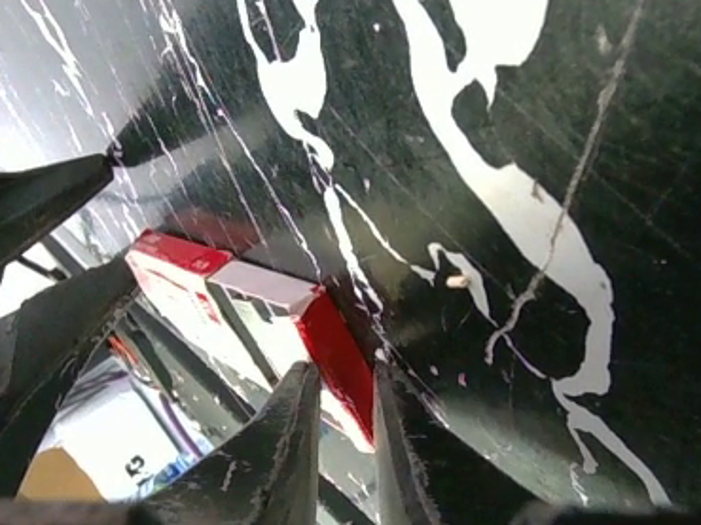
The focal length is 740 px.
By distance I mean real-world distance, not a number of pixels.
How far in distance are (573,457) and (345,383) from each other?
2.41 inches

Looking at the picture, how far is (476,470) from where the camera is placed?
0.289ft

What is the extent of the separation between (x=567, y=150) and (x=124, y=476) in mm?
974

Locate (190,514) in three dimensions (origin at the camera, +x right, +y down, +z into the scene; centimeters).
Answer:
(-1.6, 2.5, 7.3)

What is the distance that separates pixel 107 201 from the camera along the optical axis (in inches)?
11.77

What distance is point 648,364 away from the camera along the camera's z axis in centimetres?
8.1

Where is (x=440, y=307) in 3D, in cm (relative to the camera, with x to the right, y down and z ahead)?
(1.4, 0.7, 11.4)

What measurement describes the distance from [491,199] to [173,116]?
99mm

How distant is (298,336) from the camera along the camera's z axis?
15.6 cm

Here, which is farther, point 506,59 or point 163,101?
point 163,101

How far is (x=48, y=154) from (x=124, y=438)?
0.66m

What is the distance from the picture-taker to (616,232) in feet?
0.24

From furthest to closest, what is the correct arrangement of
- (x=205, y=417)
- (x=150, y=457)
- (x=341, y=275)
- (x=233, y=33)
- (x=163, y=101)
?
(x=150, y=457) > (x=205, y=417) > (x=163, y=101) > (x=341, y=275) > (x=233, y=33)

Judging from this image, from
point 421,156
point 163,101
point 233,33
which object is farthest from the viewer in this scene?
point 163,101

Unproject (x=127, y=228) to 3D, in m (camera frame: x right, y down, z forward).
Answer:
(-0.088, -0.013, 0.295)

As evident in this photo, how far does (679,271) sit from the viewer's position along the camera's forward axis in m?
0.07

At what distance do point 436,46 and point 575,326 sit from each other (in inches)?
1.44

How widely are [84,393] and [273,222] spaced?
815 mm

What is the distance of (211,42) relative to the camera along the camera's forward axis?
124 mm

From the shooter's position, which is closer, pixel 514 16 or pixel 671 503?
pixel 514 16

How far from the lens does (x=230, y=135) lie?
0.14m

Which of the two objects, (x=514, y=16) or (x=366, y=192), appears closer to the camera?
(x=514, y=16)

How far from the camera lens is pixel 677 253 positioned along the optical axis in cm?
6.8
